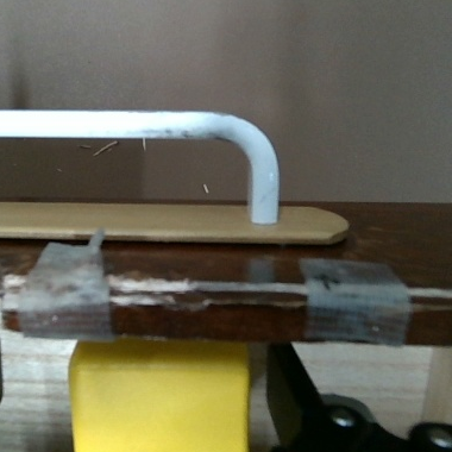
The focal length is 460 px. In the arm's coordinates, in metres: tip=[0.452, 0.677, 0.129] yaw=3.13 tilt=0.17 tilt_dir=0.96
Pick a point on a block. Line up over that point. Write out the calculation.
Block: pixel (157, 403)
Going straight down, the gripper lands at: (139, 352)
Gap right in the image ≈ 0.010 m
Gap up in the image ≈ 0.004 m
Image right, in the arm's axes = (cos(yaw), sin(yaw)) = (cos(3.13), sin(3.13)) = (-1.000, 0.012)
Image up, in the arm's axes = (-sin(yaw), cos(yaw)) = (-0.012, -1.000)
Move = gap right · image right + gap up · image up = 0.010 · (-1.000, 0.012) + 0.004 · (-0.012, -1.000) = (-0.010, -0.004) m
Goal = tip + move = (0.452, 0.677) + (-0.010, -0.004) = (0.442, 0.673) m
Distance to move = √((-0.010)² + (-0.004)²) = 0.011 m
Lined up to begin with (within 0.02 m)? 0.011 < 0.02, so yes
